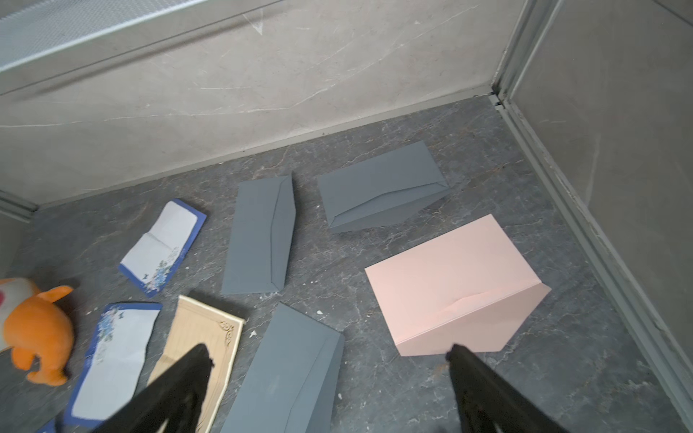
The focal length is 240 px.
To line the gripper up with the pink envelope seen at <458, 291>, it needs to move 18.1 centimetres to the right.
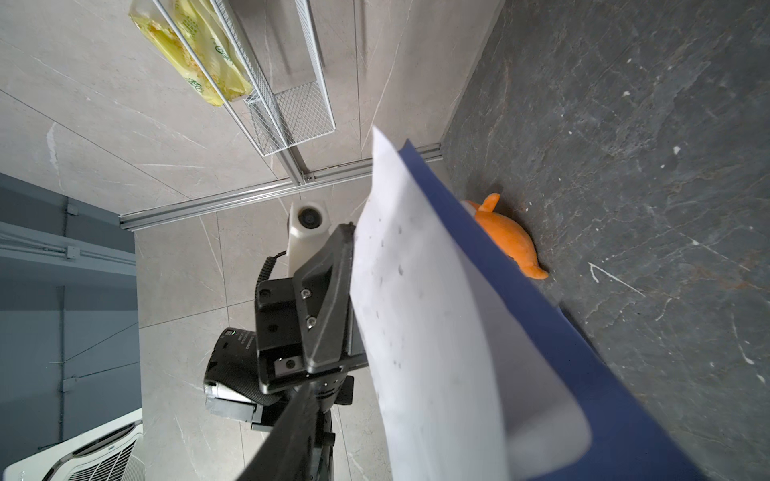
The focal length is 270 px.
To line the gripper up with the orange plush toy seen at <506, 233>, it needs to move 22.7 centimetres to the right.
